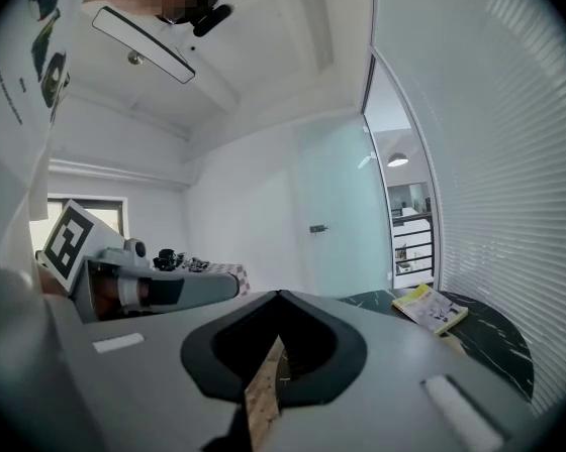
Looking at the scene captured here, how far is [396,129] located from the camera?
1625 mm

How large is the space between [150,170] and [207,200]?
1.084m

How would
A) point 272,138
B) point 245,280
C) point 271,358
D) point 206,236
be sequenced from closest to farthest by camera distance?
point 271,358
point 245,280
point 272,138
point 206,236

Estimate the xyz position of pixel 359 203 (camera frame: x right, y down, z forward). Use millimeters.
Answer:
(854, -249, 1596)

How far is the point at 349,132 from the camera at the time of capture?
5.144 ft

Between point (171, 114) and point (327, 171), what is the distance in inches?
111.56

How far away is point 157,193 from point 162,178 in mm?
281

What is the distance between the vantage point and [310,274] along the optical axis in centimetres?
181.6

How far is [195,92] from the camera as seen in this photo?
170.0cm

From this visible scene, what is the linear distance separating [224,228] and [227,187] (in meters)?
0.617

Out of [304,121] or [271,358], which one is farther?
[304,121]

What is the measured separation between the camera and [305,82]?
1693 mm

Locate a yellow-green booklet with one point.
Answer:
(429, 306)

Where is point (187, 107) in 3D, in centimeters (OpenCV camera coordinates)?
(-163.8, -201.0, 193.1)

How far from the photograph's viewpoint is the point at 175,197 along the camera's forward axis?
2.383 meters

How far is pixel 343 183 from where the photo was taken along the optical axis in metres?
1.636

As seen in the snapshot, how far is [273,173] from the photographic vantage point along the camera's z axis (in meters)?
1.895

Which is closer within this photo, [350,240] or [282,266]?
[350,240]

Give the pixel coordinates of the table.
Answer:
(499,351)
